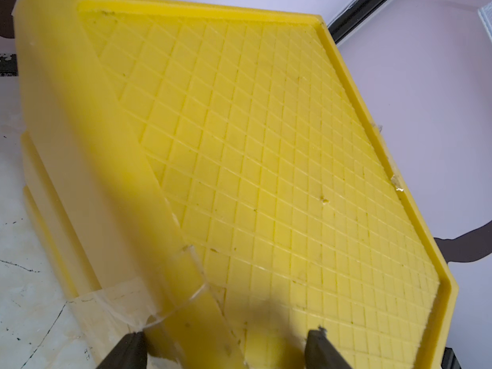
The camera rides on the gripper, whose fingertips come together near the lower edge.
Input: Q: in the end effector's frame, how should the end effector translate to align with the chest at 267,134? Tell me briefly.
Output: It needs 2.2 cm to the right and 5.7 cm up.
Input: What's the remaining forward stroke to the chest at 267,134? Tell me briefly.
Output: About 5.8 cm, forward only.
